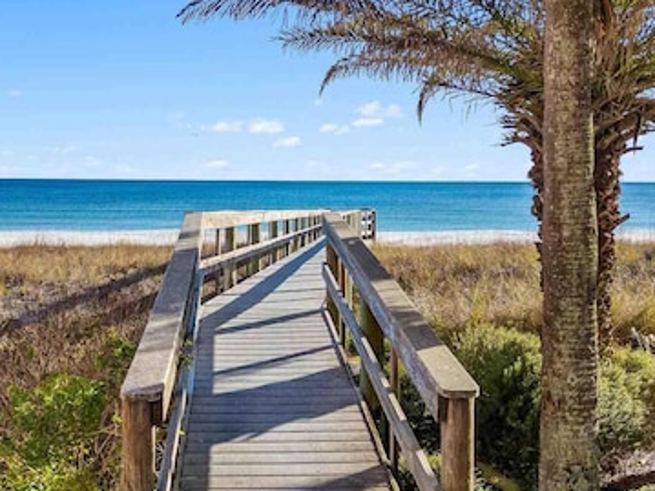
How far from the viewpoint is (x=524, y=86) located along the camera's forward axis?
25.3 ft

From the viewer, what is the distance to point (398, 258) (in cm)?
1748

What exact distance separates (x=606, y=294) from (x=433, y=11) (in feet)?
12.3

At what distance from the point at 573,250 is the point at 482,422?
2810 millimetres

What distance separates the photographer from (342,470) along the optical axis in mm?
4256

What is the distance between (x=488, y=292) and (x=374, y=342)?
704 cm

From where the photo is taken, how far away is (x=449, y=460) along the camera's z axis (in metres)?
3.08

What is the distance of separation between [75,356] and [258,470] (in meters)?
3.27

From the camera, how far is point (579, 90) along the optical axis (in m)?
4.15

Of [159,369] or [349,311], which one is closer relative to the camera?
[159,369]

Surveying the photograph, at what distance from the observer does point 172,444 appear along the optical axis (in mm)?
3533

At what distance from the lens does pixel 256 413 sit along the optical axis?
16.7 feet

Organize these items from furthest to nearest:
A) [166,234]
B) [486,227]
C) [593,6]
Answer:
[486,227]
[166,234]
[593,6]

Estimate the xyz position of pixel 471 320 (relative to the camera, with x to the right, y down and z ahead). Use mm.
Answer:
(1865, 967, 9143)

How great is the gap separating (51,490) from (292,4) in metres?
5.64

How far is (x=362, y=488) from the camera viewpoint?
4.05 metres

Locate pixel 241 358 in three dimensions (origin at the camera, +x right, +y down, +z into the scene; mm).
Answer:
(-796, 1041, 6380)

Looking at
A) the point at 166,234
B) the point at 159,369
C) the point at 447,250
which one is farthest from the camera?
the point at 166,234

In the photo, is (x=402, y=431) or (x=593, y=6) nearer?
(x=402, y=431)

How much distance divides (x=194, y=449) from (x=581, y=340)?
249 centimetres

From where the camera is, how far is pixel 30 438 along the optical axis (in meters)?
3.88

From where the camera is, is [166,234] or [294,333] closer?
[294,333]

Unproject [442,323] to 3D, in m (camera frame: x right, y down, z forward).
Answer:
(1.49, 1.02, 9.13)
